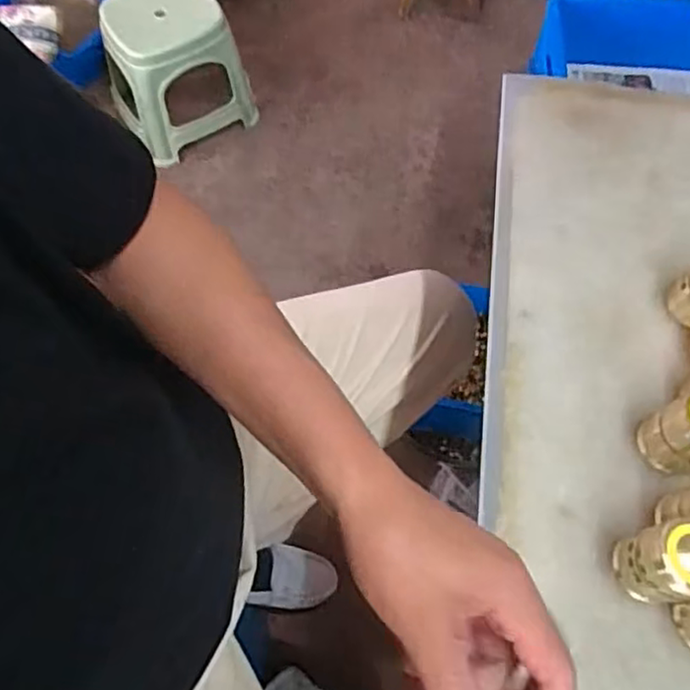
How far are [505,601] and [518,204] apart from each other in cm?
33.2

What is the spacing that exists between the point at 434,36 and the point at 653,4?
900 millimetres

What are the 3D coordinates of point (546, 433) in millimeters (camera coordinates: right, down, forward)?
(133, 58, 453)

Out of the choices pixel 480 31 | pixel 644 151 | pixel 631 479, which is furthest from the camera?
pixel 480 31

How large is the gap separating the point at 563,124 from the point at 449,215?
85.1 cm

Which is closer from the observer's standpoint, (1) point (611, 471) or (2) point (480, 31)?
(1) point (611, 471)

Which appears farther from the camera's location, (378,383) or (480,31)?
(480,31)

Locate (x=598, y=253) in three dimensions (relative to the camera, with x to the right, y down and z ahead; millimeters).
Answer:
(194, -72, 516)

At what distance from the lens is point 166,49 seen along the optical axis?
4.246 feet

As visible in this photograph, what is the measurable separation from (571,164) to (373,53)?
52.62 inches

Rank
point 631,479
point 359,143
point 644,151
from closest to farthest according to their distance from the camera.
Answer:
point 631,479 < point 644,151 < point 359,143

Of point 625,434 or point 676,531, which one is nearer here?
point 676,531

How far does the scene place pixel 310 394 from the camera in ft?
1.152

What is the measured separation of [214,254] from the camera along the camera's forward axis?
381mm

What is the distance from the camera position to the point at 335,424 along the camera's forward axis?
347mm

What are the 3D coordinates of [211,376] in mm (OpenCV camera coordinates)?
(-81, 19, 389)

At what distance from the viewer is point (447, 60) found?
1.713m

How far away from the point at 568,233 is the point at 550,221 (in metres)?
0.017

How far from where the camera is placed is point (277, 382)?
0.356 metres

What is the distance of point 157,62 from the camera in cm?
130.6

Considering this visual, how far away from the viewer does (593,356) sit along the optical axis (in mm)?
471

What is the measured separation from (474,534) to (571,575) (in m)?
0.112

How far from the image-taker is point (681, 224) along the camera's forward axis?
1.711ft
